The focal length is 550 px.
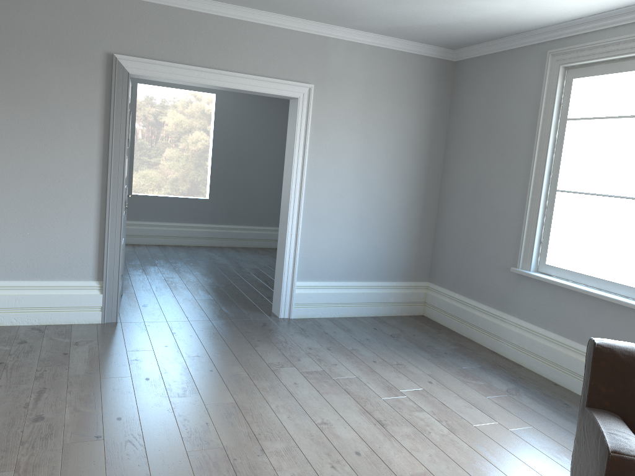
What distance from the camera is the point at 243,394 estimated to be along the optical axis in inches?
137

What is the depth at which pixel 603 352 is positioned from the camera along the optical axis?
2.53m

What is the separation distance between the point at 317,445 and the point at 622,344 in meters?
1.59

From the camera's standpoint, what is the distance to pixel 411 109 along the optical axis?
18.0 ft

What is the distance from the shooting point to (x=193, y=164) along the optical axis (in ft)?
36.2

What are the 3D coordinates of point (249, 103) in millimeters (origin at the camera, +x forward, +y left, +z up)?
(8905, 1100, 2116)

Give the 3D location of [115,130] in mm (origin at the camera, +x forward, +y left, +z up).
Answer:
(4441, 1630, 840)

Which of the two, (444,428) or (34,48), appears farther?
(34,48)

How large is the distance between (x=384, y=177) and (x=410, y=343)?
166cm

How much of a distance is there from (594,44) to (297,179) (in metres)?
2.62

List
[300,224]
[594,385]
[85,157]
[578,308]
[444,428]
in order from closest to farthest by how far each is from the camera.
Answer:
[594,385] → [444,428] → [578,308] → [85,157] → [300,224]

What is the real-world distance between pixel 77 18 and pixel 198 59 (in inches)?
37.7

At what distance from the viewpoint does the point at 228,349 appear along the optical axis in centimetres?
427

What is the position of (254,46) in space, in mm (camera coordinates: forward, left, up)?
(4789, 548, 1635)

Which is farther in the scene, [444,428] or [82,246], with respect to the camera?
[82,246]

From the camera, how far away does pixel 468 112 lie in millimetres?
5366

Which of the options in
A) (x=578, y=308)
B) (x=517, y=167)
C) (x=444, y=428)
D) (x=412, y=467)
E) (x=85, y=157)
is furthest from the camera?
(x=517, y=167)

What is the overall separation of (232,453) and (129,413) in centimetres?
71

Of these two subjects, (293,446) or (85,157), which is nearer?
(293,446)

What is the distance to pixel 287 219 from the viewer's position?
515 cm

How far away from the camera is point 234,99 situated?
8.80 m

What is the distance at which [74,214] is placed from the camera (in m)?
4.44

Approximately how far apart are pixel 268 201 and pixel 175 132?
2867 millimetres
